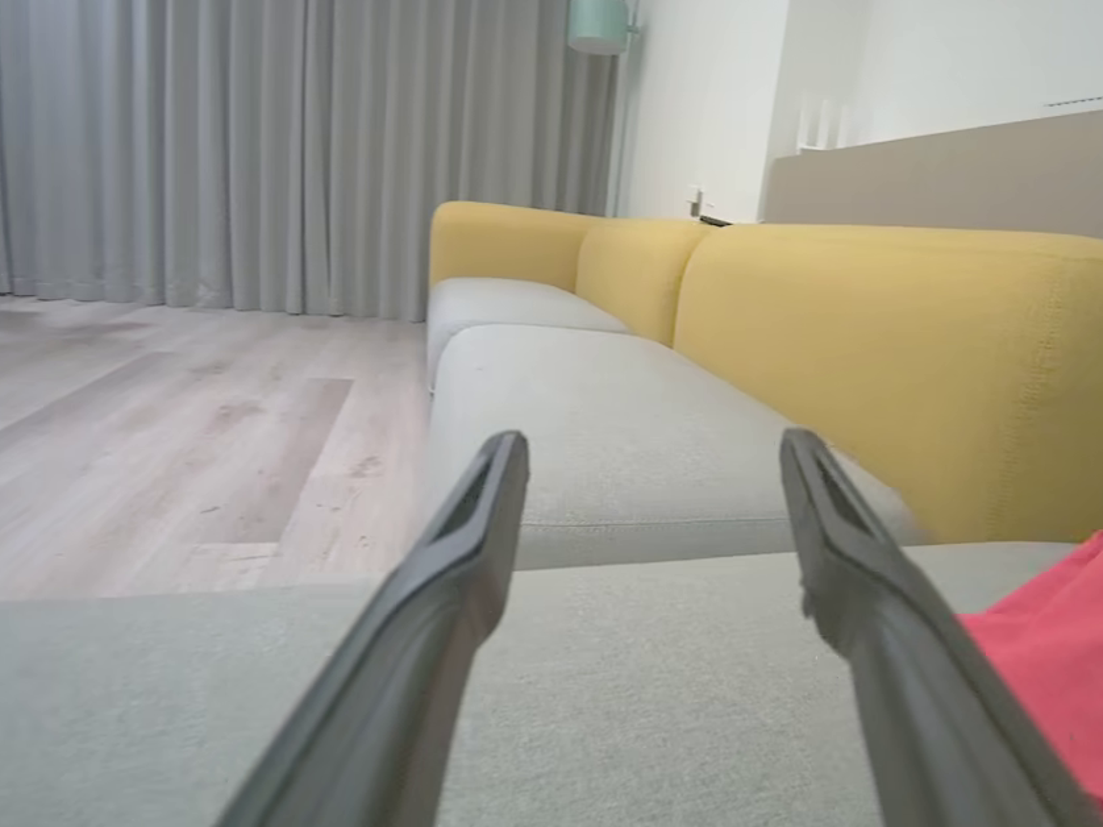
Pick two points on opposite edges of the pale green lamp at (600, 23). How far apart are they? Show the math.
Physical size: about 31.5 cm
Edges: (566, 23), (635, 23)
Size in the image = 635 - 566 = 69 px
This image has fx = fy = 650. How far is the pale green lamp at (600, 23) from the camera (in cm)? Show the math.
Depth = focal length * physical size / size in the image = 650 * 31.5 / 69 = 296.7 cm
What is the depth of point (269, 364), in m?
2.26
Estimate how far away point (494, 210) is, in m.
2.75
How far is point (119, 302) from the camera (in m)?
3.03
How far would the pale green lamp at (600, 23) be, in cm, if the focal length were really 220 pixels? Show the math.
Depth = focal length * physical size / size in the image = 220 * 31.5 / 69 = 100.4 cm
